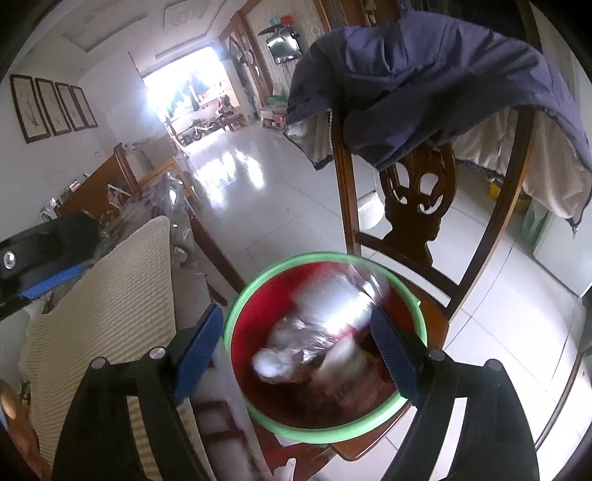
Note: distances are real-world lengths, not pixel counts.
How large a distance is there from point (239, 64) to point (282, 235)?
435.7 cm

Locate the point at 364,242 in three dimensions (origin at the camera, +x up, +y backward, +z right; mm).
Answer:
(19, -600, 184)

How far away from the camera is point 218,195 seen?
2227 millimetres

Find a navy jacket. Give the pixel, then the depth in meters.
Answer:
(426, 74), 0.207 meters

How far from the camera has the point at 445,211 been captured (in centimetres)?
36.7

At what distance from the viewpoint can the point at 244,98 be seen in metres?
4.06

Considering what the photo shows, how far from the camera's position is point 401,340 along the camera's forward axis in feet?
0.26

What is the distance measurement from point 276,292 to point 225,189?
216.1 cm

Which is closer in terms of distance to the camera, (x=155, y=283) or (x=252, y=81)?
(x=155, y=283)

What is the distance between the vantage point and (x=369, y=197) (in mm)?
606

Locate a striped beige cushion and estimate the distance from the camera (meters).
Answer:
(111, 296), 0.292 meters

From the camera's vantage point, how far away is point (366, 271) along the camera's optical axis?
0.29 m

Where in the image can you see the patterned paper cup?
[342, 357]

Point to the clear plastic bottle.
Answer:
[333, 307]

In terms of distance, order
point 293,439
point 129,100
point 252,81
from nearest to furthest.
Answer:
point 293,439 → point 129,100 → point 252,81

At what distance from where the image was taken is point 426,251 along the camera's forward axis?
0.44 m

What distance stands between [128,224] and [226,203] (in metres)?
1.59

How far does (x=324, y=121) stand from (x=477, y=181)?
5.095 feet

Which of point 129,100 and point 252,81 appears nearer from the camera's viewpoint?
point 129,100

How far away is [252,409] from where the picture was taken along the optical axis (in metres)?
0.18

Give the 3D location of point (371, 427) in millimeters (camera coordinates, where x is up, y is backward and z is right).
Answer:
(-167, -156, 70)
